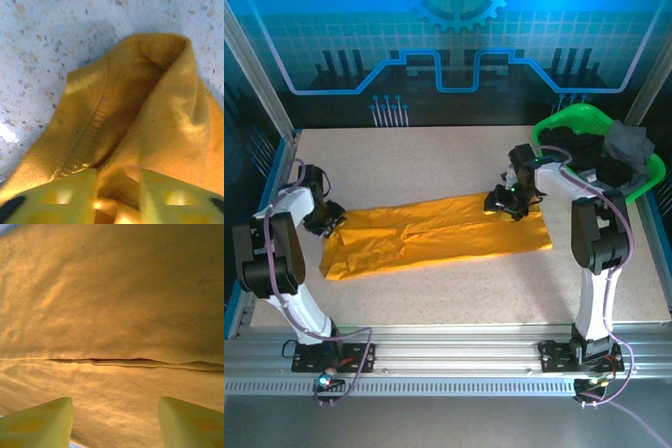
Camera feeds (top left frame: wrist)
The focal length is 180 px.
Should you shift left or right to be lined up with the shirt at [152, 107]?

Right

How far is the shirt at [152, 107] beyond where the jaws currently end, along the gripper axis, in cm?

Approximately 2 centimetres

